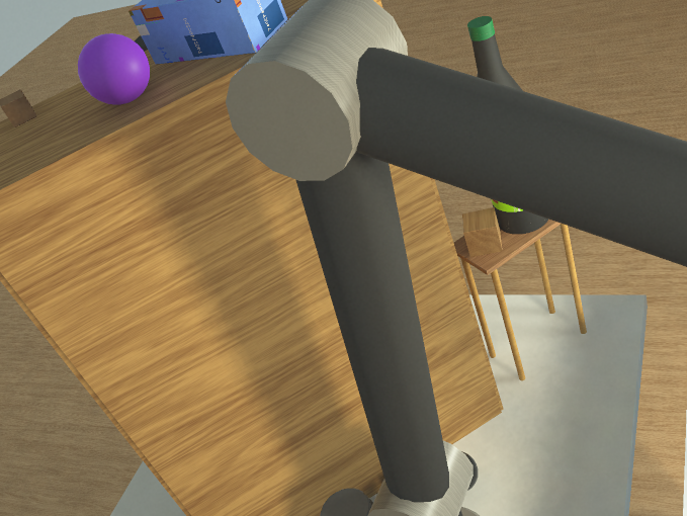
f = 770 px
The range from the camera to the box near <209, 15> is 756 millimetres.
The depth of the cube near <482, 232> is 1046 millimetres.
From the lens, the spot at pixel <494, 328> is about 1295 millimetres away.
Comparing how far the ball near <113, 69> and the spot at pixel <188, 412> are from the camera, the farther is the spot at pixel <188, 412>.
